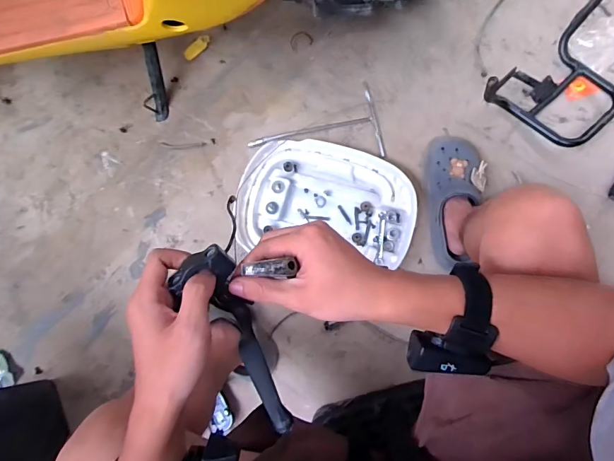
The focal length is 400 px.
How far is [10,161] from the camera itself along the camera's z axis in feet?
2.880

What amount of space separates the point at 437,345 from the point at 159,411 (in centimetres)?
23.4

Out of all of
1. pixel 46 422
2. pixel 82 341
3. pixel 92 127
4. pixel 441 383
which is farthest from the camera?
pixel 92 127

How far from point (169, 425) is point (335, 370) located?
0.513 m

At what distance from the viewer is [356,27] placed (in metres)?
0.887

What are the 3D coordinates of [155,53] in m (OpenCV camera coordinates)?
(-0.307, -0.360, 0.828)

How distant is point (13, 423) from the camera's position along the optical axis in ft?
2.218

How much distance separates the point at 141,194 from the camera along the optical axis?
87.5 centimetres

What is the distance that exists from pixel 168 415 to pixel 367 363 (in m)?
0.542

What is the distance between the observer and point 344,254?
1.046ft

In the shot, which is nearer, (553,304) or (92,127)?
(553,304)

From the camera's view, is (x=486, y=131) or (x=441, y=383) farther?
(x=486, y=131)

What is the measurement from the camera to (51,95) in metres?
0.947

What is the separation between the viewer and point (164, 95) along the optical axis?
2.881ft

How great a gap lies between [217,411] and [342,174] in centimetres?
51.9

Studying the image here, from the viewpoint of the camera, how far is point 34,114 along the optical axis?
0.924 meters

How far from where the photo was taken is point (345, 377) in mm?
782

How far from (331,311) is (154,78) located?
73.9 cm

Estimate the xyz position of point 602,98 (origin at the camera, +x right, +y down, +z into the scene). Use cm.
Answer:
(61.2, -27.3, 80.1)

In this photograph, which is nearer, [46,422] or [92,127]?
[46,422]

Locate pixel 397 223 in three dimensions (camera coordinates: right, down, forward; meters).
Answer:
(0.184, -0.015, 0.800)

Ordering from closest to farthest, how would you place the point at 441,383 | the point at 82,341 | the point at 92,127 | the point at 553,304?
the point at 553,304 < the point at 441,383 < the point at 82,341 < the point at 92,127

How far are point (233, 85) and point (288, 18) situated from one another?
0.204 metres
